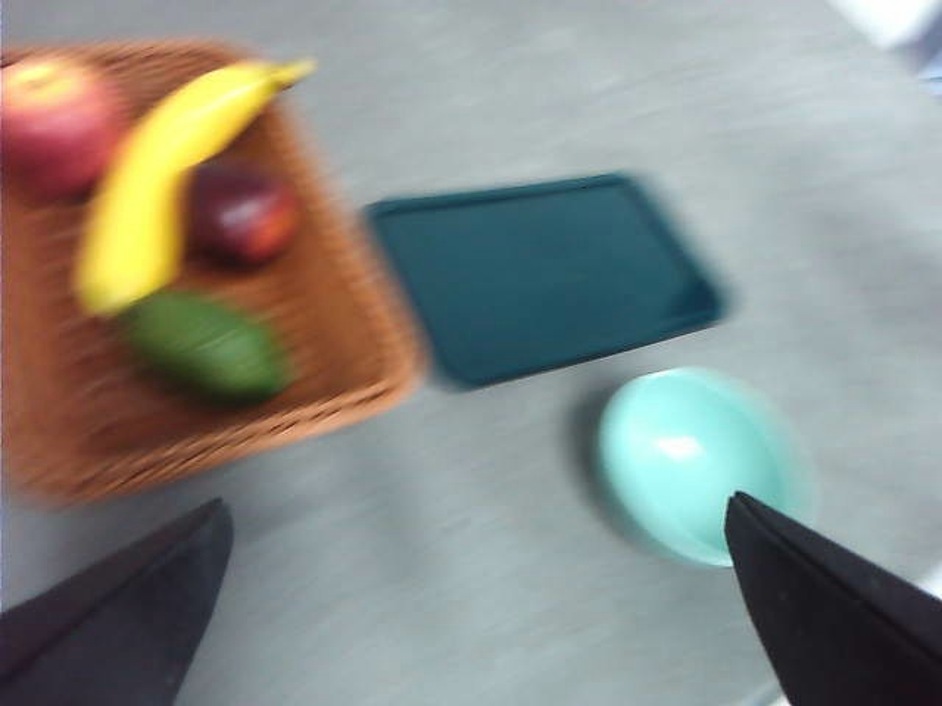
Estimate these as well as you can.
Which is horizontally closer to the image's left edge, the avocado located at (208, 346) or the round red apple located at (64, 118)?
the round red apple
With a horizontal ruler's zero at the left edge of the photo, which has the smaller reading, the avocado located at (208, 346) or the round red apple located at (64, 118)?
the round red apple
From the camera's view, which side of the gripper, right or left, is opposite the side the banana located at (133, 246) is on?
right
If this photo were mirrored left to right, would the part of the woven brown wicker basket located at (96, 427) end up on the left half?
no
